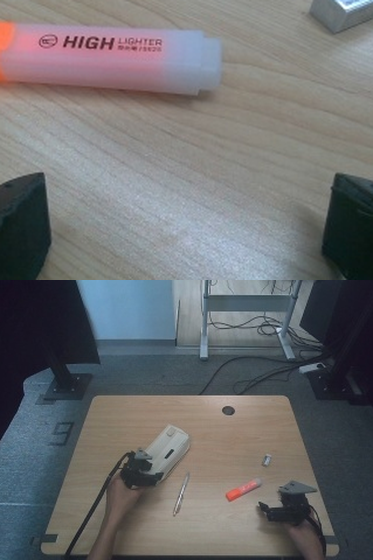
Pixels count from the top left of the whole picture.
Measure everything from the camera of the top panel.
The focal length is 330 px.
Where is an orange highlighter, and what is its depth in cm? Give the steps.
Pixel: (58, 53)
Endpoints: (59, 83), (62, 26)
Apparent span = √((62 − 59)² + (83 − 26)²) = 57 px
Physical span ≈ 2.2 cm
Distance = focal length × physical span ÷ apparent span = 330 × 2.2 ÷ 57 = 12.7 cm
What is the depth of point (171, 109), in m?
0.124
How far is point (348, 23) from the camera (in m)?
0.141
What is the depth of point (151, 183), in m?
0.109
